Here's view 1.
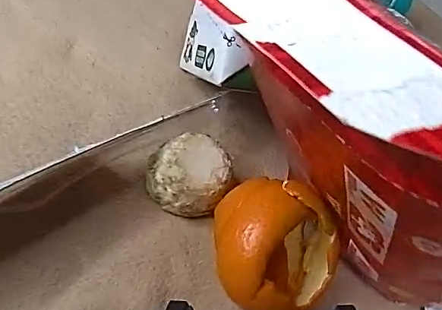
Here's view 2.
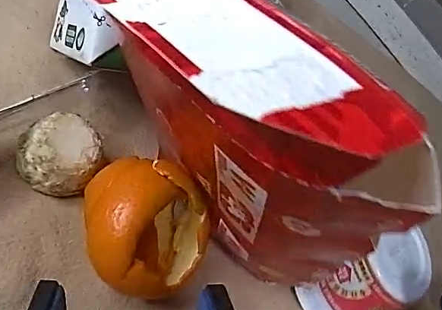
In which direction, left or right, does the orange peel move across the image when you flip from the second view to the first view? right
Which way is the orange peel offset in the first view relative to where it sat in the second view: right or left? right
